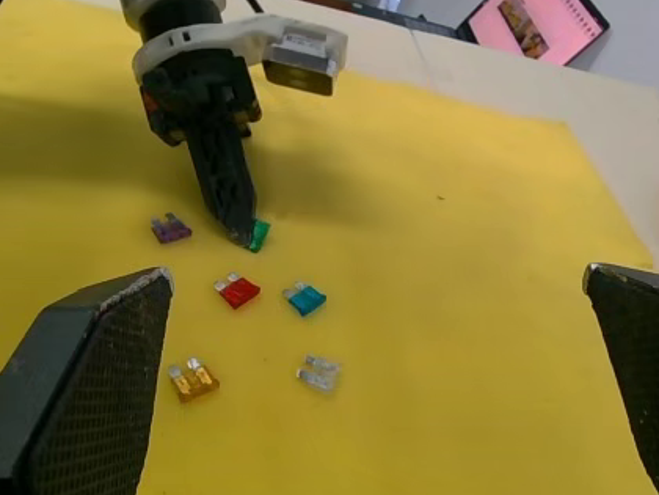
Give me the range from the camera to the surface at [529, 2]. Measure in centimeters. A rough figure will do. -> Along the camera's viewing axis, the surface at [529, 2] is 120cm out.
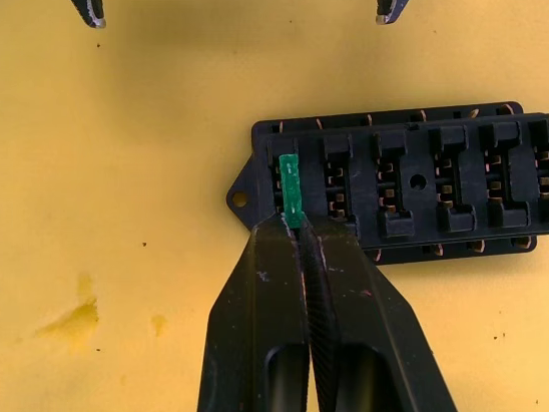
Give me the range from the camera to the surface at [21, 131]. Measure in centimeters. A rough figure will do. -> Along the camera's viewing axis, the surface at [21, 131] is 12cm out.
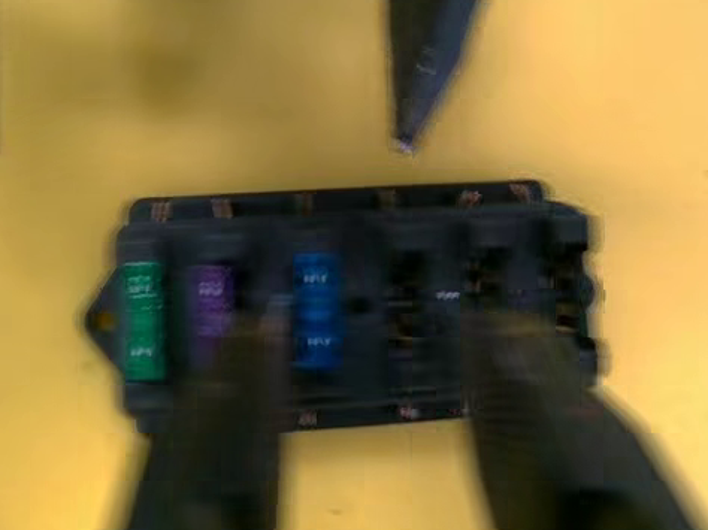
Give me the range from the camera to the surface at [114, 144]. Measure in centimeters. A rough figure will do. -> Along the camera's viewing axis, the surface at [114, 144] is 13cm out.
